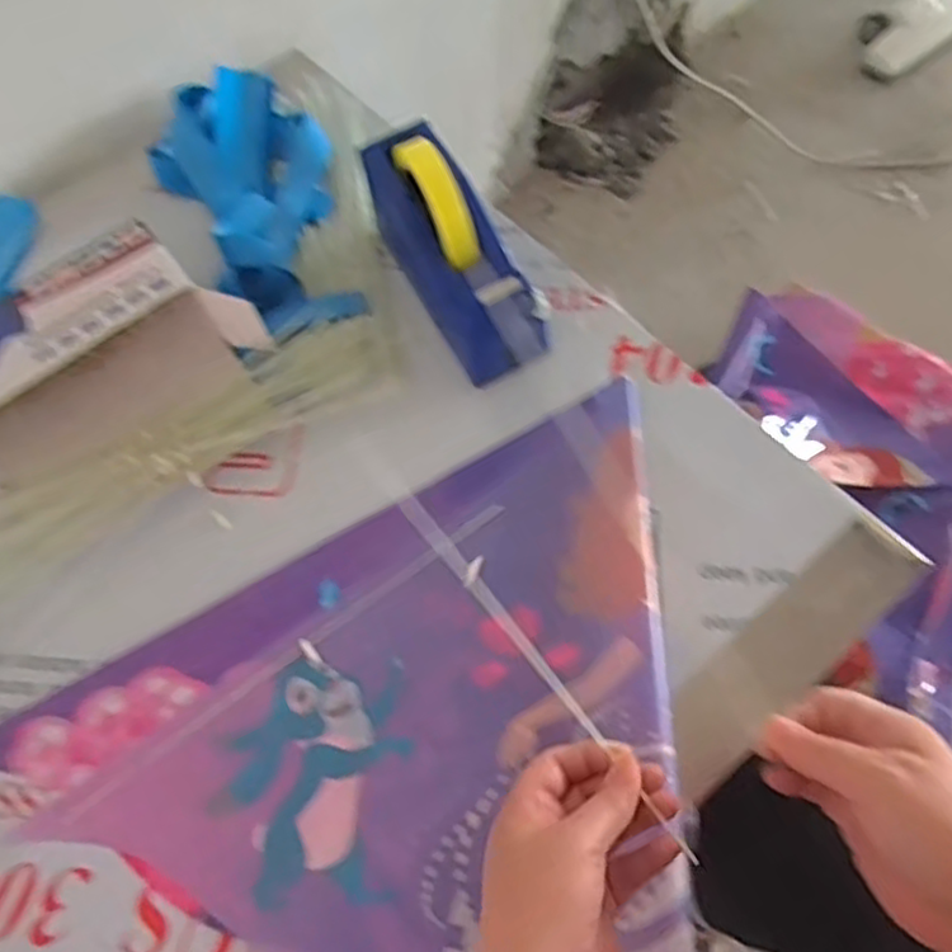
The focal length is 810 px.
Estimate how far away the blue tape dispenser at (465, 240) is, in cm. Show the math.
Opposite edges: (381, 140), (519, 368)
True size ≈ 20.8 cm
Size in the image = √((519 − 381)² + (368 − 140)²) = 267 px
Distance from the camera = focal length × true size ÷ size in the image = 810 × 20.8 ÷ 267 = 63.1 cm
